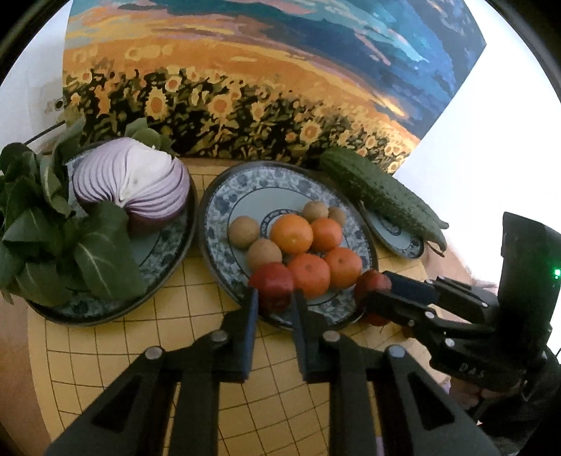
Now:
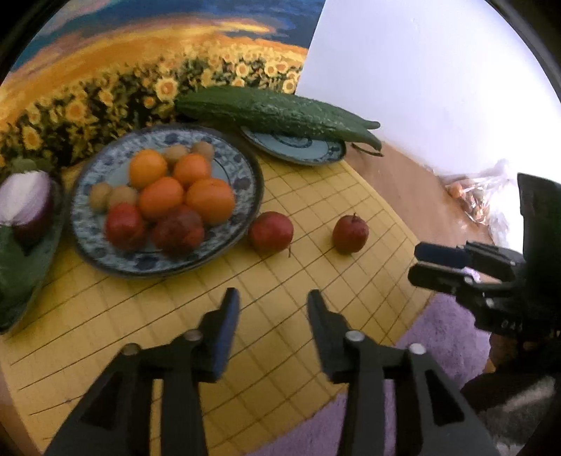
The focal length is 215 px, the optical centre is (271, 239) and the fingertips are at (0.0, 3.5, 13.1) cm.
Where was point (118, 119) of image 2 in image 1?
[256, 137]
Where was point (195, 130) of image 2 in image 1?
[327, 188]
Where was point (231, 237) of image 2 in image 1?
[353, 310]
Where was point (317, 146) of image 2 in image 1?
[404, 236]
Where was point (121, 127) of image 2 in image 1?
[254, 145]
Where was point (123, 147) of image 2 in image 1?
[259, 172]
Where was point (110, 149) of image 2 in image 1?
[247, 169]
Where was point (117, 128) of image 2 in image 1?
[250, 145]
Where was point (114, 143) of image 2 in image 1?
[251, 165]
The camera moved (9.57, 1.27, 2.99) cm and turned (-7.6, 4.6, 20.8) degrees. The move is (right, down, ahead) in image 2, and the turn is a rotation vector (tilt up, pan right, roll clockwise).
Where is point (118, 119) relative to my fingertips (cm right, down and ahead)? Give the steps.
In image 1: (256, 137)
Lens distortion: too large to triangulate
Depth by eye ≈ 16.8 cm
Right of the camera ≈ -17.2 cm
Down from the camera ≈ -13.5 cm
Offset = (right, down, depth) − fingertips = (-17.2, -13.5, 16.8) − (0.0, 3.5, 13.1) = (-17.2, -17.0, 3.7) cm
Would the fingertips close on that exact spot? no
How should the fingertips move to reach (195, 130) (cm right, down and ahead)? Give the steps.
In image 1: (327, 188)
Lens distortion: too large to triangulate
Depth by eye ≈ 19.8 cm
Right of the camera ≈ -8.1 cm
Down from the camera ≈ -11.7 cm
Offset = (right, down, depth) − fingertips = (-8.1, -11.7, 19.8) − (0.0, 3.5, 13.1) = (-8.1, -15.2, 6.7) cm
Would the fingertips close on that exact spot? no
